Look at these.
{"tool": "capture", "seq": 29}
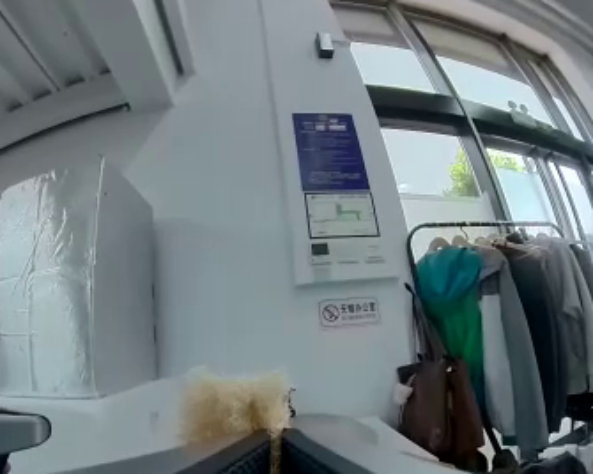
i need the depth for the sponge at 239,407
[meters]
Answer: 0.099 m
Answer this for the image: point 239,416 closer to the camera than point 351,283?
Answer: yes
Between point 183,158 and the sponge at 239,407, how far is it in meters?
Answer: 1.294 m
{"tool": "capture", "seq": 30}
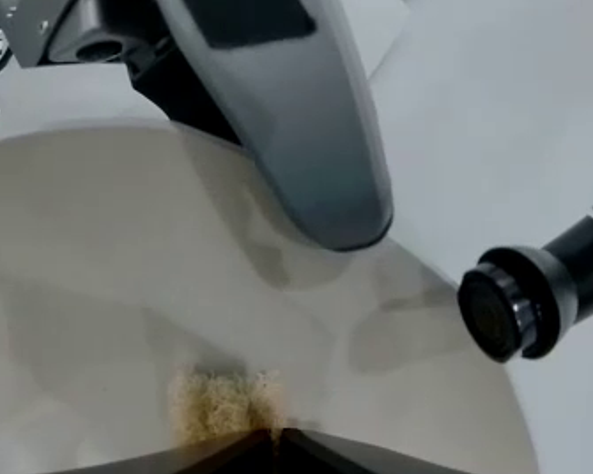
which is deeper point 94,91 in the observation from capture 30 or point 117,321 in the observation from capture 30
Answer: point 94,91 in the observation from capture 30
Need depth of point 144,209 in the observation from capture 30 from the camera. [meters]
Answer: 0.085 m
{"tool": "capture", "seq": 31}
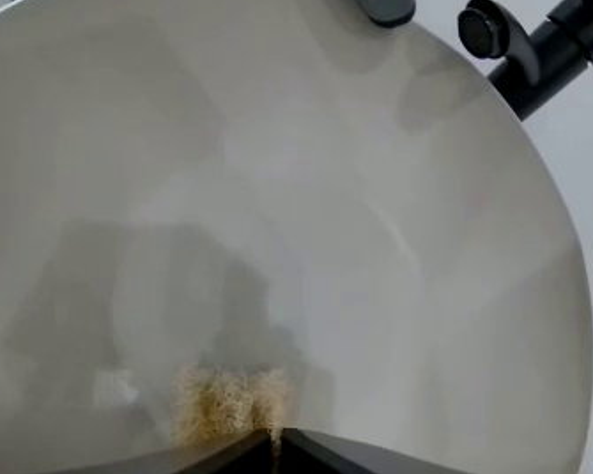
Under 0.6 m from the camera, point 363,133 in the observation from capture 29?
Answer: no
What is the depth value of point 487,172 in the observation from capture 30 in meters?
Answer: 0.217 m
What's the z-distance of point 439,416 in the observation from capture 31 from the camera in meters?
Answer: 0.137 m
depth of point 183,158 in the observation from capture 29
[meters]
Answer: 1.206 m
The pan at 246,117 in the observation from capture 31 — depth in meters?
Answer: 0.146 m
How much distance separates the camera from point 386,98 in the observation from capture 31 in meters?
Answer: 0.154 m
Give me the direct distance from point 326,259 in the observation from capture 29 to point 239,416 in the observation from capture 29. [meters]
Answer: 0.953 m
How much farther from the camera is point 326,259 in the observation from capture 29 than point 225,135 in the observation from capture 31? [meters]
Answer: 0.896 m
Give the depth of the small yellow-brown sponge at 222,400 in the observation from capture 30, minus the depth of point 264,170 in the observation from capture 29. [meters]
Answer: -1.107 m
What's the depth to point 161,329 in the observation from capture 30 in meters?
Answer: 0.094 m
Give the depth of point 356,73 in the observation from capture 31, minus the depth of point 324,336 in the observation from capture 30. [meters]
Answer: 0.045 m
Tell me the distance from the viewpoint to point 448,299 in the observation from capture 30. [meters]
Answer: 0.091 m
